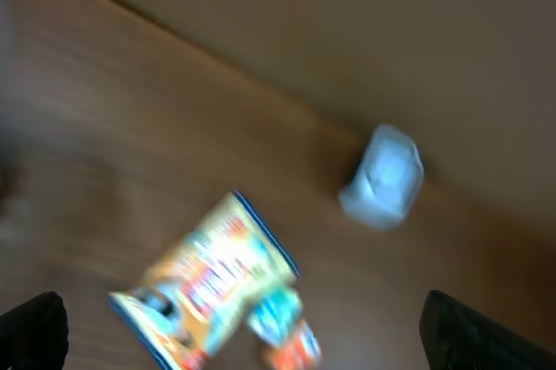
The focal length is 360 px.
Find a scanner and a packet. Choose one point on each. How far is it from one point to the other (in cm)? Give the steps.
Scanner: pixel (382, 176), depth ≈ 55.7 cm
Packet: pixel (211, 277), depth ≈ 46.3 cm
Gap in the image plane ≈ 29.4 cm
Depth gap = 55.7 − 46.3 = 9.4 cm
Straight-line distance = √(gap in the image plane² + depth gap²) = √(29.4² + 9.4²) = 30.9 cm
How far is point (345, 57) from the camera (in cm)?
51.9
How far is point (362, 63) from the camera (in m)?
0.519
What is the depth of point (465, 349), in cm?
7.7
